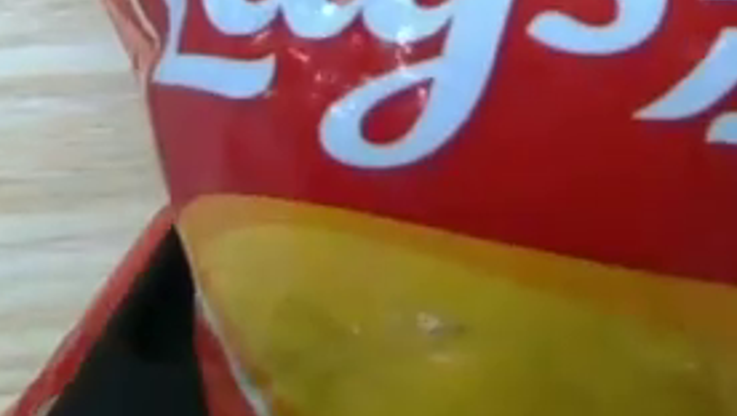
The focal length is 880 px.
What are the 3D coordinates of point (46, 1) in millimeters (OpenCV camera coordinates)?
(-59, -39, 166)

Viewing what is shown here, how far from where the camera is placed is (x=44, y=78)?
16.6 centimetres

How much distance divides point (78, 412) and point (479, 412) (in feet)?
0.13

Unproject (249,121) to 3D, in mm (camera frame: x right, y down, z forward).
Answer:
(-8, -6, 60)

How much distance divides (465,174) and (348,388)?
0.02 metres

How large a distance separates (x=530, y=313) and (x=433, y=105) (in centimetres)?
1.5

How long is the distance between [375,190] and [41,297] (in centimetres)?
12.4

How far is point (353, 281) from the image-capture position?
0.06 m

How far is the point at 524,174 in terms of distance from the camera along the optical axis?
2.16 inches

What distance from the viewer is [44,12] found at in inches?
6.55

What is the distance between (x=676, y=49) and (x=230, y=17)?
29 millimetres

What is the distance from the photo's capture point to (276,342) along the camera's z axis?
0.213 ft

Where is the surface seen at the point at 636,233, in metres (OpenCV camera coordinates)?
(0.017, 0.002, 0.055)

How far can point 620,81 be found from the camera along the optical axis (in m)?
0.05

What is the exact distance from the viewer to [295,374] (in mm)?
65

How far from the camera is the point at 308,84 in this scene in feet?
0.19

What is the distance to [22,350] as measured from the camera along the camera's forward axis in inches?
6.54
